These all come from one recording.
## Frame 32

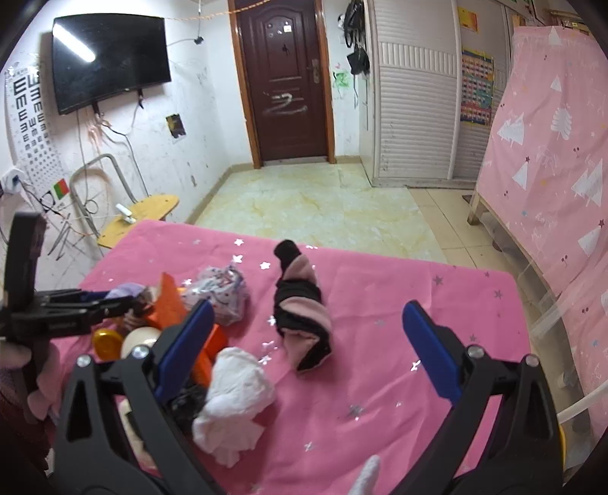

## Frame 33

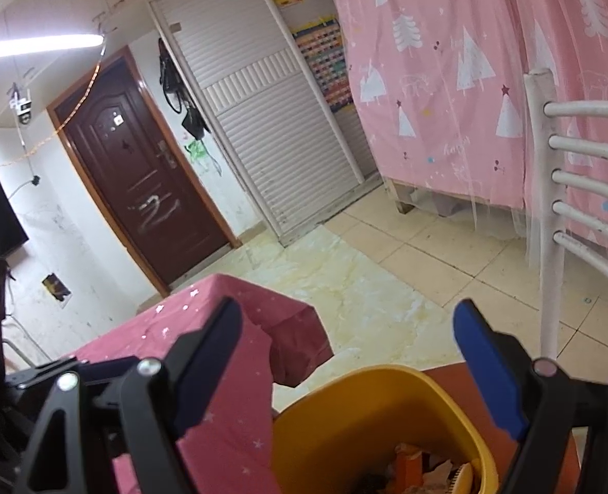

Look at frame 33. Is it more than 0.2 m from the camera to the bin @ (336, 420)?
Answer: yes
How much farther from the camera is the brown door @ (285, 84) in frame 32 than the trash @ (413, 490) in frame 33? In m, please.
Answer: 1.68 m
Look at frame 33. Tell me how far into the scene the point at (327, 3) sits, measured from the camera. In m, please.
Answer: roughly 1.82 m
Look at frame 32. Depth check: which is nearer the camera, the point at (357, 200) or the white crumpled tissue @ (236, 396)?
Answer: the white crumpled tissue @ (236, 396)
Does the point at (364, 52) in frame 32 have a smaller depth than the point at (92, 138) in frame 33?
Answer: yes
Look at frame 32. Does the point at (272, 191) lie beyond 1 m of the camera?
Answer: yes
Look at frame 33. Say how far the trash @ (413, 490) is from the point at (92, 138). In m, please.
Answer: roughly 2.97 m
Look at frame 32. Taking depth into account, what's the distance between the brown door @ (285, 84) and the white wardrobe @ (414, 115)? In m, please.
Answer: roughly 1.30 m
